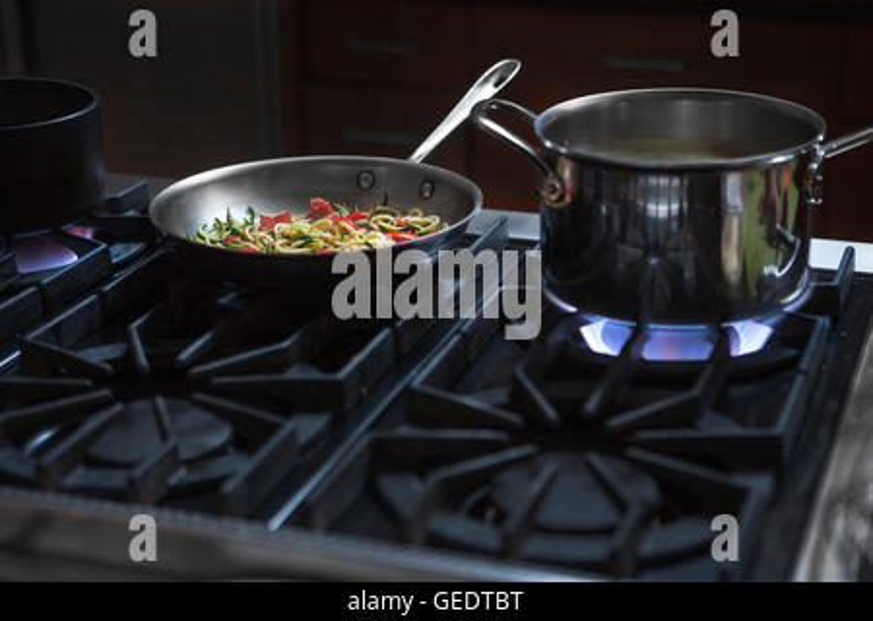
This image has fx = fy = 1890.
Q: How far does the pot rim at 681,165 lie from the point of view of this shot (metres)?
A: ~1.25 m.
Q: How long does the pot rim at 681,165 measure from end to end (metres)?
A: ~0.21 m.
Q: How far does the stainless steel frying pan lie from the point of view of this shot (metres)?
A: ~1.57 m.
